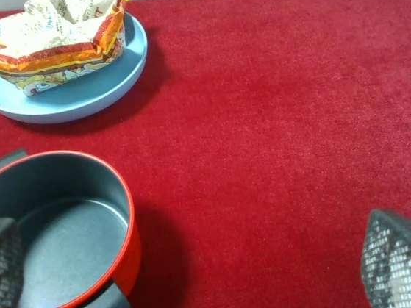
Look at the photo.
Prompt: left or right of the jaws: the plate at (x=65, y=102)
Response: left

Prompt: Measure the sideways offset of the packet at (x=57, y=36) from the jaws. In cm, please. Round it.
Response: 12 centimeters left

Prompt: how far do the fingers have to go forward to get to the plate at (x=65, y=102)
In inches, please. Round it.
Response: 16 inches

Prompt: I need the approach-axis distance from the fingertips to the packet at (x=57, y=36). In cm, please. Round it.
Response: 39 centimeters

